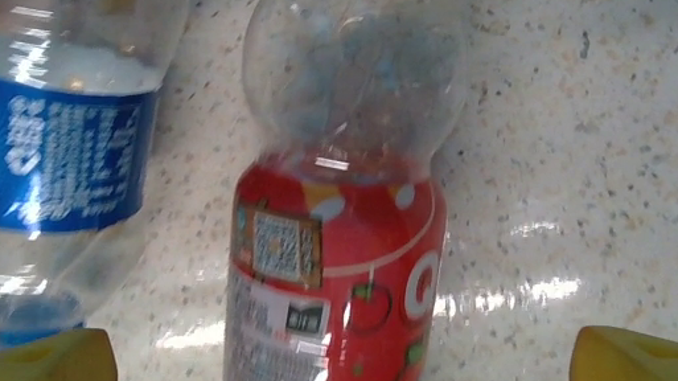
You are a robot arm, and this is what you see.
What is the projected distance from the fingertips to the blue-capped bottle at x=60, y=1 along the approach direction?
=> Approximately 0.063 meters.
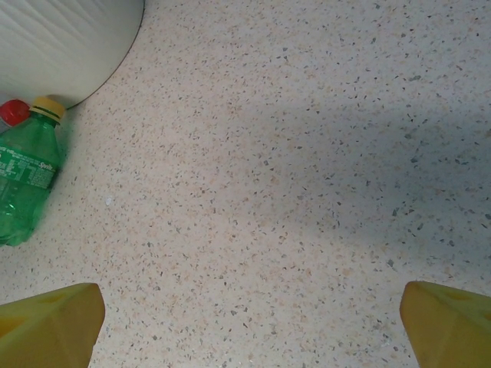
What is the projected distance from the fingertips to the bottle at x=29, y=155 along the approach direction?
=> Approximately 0.223 meters.
